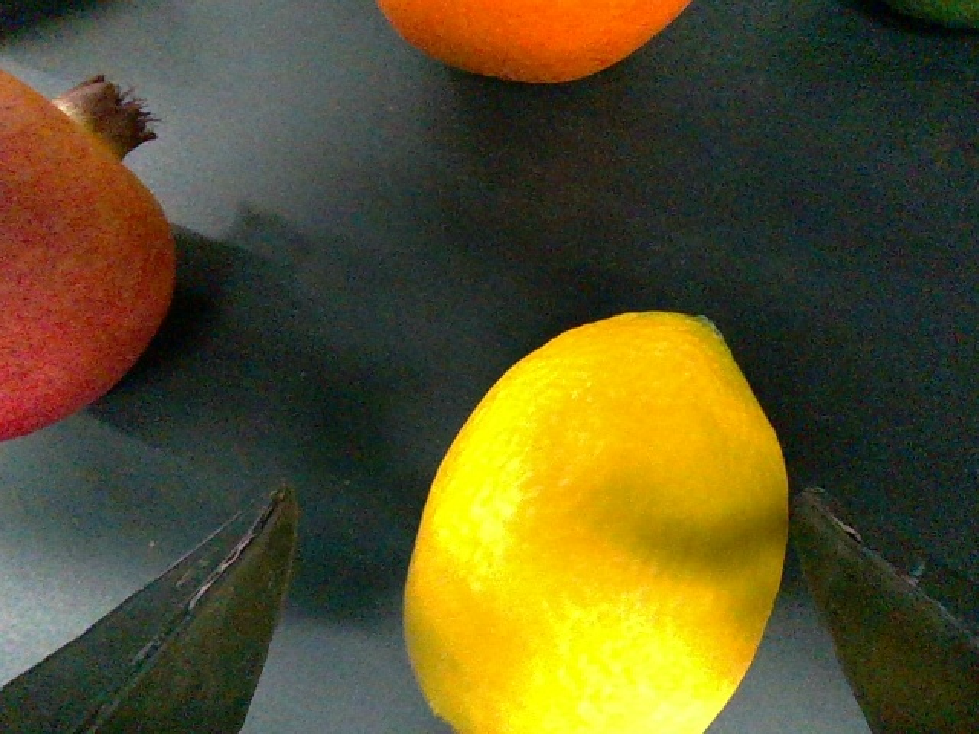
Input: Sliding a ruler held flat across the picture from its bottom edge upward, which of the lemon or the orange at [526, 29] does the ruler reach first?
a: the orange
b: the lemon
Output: b
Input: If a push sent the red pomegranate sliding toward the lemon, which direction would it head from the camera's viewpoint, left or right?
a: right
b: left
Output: a
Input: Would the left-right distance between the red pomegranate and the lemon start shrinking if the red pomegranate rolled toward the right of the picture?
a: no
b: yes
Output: b
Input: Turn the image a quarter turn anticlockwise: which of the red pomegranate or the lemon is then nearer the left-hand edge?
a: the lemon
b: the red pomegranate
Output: b
